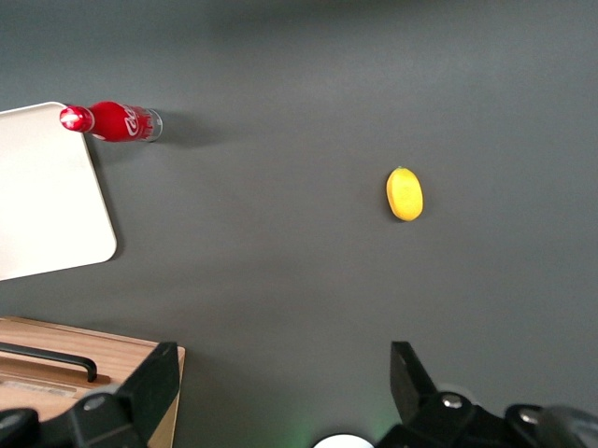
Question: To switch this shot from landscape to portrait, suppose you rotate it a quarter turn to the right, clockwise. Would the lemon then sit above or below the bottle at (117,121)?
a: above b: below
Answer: b

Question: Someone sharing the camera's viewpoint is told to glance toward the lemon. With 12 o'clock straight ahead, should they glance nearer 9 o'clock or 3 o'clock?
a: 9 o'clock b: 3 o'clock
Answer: b

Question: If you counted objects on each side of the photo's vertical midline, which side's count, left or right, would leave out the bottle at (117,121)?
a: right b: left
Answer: a

